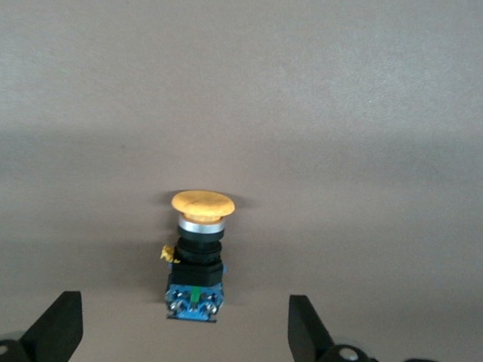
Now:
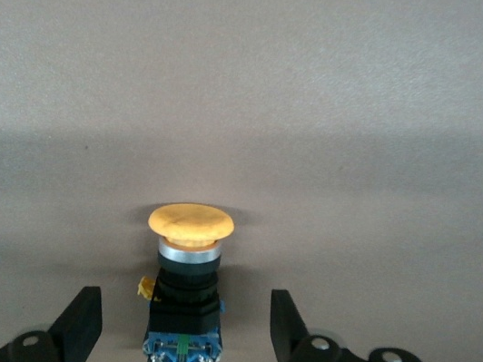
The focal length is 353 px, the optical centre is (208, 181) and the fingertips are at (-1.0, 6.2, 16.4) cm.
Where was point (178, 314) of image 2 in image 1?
[192, 271]
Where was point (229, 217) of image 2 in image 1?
[231, 200]
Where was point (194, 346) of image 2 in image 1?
[204, 295]
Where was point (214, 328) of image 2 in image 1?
[218, 283]
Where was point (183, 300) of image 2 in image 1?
[196, 261]
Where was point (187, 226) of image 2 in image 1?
[201, 206]
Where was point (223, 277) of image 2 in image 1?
[225, 246]
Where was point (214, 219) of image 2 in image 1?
[221, 201]
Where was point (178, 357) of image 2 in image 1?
[191, 304]
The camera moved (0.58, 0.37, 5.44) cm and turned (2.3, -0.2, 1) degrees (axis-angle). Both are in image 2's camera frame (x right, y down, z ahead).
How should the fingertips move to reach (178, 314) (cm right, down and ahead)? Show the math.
Match in image 1: (192, 271)
Lens distortion: small
Without the rotation = (192, 271) rotated by (-2.3, 0.2, -1) degrees = (195, 286)
Disparity in y = 286 - 314 = -28 px
Pixels from centre = 286 - 181 = 105 px
Depth = (focal length · move down - pixels from centre · move ahead) / disparity = (353 · 0.37 - 105 · 5.44) / (-28) = (130.61 - 571.2) / (-28) = -440.59 / (-28) = 15.7 cm
Right of the camera = (x - centre x) · depth / focal length = (178 - 208) · 15.7 / 353 = -1.3 cm
Down from the camera = (y - centre y) · depth / focal length = (314 - 181) · 15.7 / 353 = 5.9 cm
Offset = (right, down, depth) - fingertips = (-1.3, 5.9, 15.7) - (-1.0, 6.2, 16.4) = (-0.3, -0.3, -0.7) cm
Between the fingers? yes
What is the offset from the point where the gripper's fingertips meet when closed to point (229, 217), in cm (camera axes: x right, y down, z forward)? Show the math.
Match in image 1: (231, 200)
Lens distortion: small
Without the rotation = (231, 200) rotated by (-2.3, 0.2, -1) degrees = (233, 214)
Disparity in x = 233 - 229 = 4 px, too small to triangulate
Estimated depth ≈ 16.4 cm
Right of the camera = (x - centre x) · depth / focal length = (229 - 208) · 16.4 / 353 = 1.0 cm
Down from the camera = (y - centre y) · depth / focal length = (217 - 181) · 16.4 / 353 = 1.7 cm
Offset = (right, down, depth) - fingertips = (1.0, 1.7, 16.4) - (-1.0, 6.2, 16.4) = (2.0, -4.5, 0.0) cm
Between the fingers? no
